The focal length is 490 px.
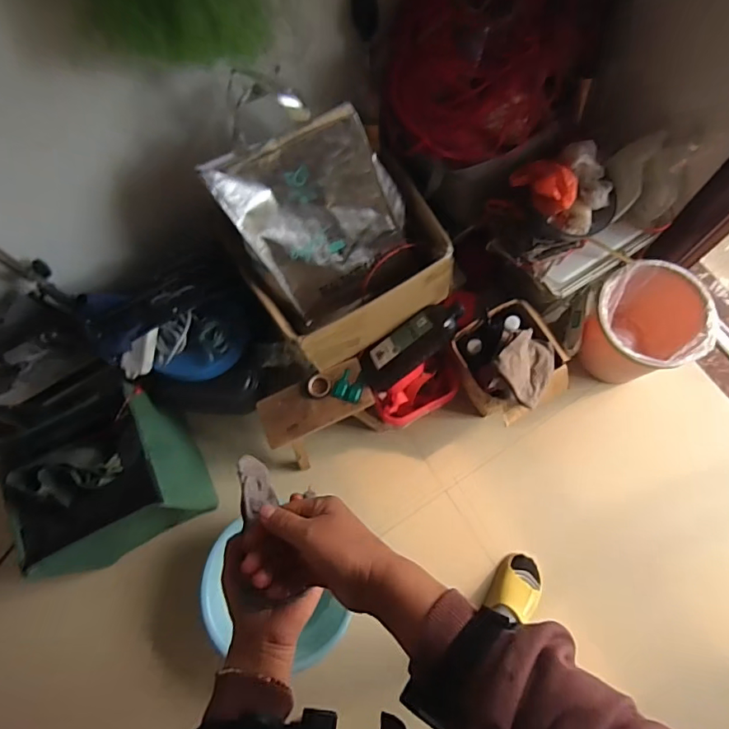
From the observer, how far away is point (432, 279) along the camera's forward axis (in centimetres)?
102.0

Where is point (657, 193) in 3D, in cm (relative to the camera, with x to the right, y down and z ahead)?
(63.4, -36.9, 99.2)

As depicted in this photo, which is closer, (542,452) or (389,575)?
(389,575)

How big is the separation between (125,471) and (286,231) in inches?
24.25

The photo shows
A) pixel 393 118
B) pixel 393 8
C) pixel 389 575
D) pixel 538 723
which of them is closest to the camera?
pixel 538 723

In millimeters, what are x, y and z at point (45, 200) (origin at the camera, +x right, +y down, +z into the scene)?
(-608, -316, 960)

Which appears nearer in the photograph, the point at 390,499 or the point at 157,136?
the point at 157,136

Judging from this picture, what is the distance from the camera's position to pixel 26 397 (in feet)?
4.019

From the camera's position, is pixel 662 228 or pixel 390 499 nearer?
pixel 662 228

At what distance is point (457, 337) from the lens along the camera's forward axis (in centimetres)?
111.4

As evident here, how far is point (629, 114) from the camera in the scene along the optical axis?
0.957m

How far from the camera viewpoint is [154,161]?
3.044 ft

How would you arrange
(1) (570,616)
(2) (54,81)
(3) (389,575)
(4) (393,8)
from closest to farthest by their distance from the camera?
1. (3) (389,575)
2. (2) (54,81)
3. (4) (393,8)
4. (1) (570,616)

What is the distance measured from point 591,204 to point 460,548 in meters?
0.871

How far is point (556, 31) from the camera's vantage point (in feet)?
2.523

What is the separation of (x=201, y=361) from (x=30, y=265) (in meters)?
0.357

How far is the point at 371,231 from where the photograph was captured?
0.986 meters

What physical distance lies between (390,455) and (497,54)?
0.937 m

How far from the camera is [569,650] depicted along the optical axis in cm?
34.0

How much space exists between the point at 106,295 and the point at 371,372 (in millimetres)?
555

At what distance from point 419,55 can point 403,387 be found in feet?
2.220

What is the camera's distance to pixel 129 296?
40.06 inches

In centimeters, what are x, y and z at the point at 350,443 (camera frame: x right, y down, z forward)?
(-3.3, 20.5, 129.8)
